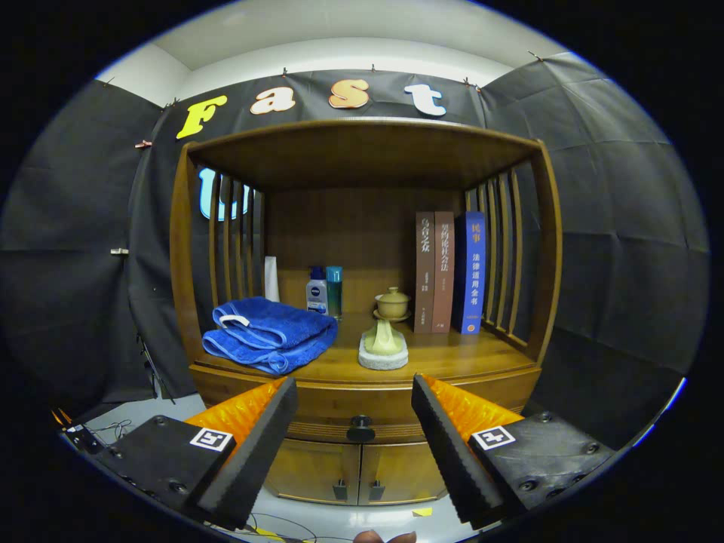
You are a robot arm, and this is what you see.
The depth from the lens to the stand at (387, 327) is 14.1 inches.
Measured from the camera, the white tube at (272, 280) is 21.8 inches away.
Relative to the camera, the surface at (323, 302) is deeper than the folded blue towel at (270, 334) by 10.1 inches.
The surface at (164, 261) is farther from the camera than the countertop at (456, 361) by 23.1 inches.
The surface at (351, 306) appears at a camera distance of 25.3 inches.
